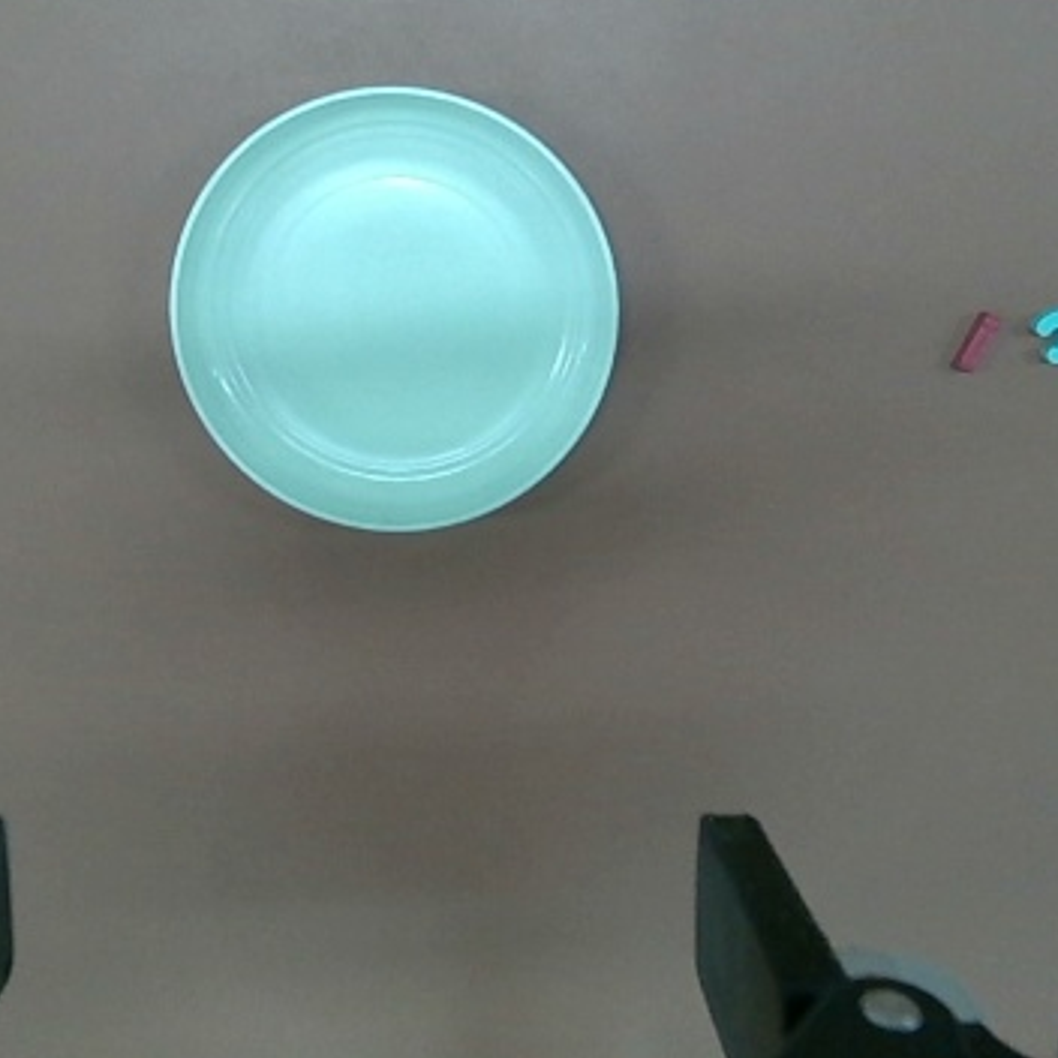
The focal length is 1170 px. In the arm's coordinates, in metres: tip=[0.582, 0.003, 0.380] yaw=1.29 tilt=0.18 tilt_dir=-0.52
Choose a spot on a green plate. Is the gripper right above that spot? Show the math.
Green plate: pixel (398, 311)
Spot straight below the gripper: (442, 319)
Offset right in the picture ≈ -0.020 m
Offset up in the picture ≈ 0.004 m
Picture right, in the arm's axes = (cos(yaw), sin(yaw)) = (cos(1.29), sin(1.29)) = (0.277, 0.961)
Picture up, in the arm's axes = (-sin(yaw), cos(yaw)) = (-0.961, 0.277)
Move = offset right * picture right + offset up * picture up = -0.020 * (0.277, 0.961) + 0.004 * (-0.961, 0.277) = (-0.009, -0.018) m
Target = tip + move = (0.582, 0.003) + (-0.009, -0.018) = (0.573, -0.015) m
Length of the move = sqrt((-0.009)^2 + (-0.018)^2) = 0.02012 m
Lined up (within 0.02 m)? 0.02012 >= 0.02, so no
